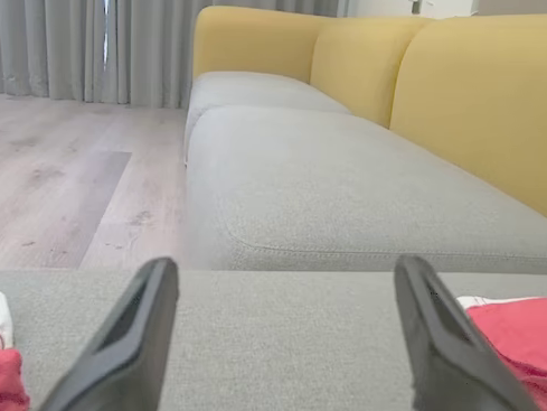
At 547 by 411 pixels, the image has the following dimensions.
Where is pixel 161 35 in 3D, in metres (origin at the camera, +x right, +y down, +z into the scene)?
(-0.719, -1.095, 3.588)

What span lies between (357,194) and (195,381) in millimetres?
524

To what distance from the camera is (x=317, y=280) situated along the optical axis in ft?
1.59

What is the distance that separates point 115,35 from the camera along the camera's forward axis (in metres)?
3.55

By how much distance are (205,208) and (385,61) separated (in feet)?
3.82

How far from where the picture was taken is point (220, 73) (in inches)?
103.51

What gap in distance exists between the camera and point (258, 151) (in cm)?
101.5

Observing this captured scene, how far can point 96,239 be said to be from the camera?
1.49m

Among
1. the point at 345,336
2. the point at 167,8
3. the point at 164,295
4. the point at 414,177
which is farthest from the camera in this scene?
the point at 167,8

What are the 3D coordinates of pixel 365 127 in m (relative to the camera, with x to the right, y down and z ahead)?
(0.244, -0.207, 1.461)

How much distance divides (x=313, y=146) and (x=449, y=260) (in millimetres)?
468

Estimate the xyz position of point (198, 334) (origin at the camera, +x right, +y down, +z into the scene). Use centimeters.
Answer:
(-5.0, 8.7, 36.6)

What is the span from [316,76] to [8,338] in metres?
2.50

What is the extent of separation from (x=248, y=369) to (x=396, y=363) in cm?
9.7

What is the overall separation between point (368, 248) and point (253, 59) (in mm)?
2314

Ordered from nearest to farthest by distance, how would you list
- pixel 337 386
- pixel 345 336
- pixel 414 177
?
pixel 337 386, pixel 345 336, pixel 414 177

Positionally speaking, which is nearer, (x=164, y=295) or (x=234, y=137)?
(x=164, y=295)

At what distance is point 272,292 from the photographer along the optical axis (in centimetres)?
44.9

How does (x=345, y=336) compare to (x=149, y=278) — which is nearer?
(x=149, y=278)

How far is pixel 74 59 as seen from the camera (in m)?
3.56

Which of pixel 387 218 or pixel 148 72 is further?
pixel 148 72

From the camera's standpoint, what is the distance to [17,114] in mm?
2994

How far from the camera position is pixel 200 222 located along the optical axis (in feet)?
2.79
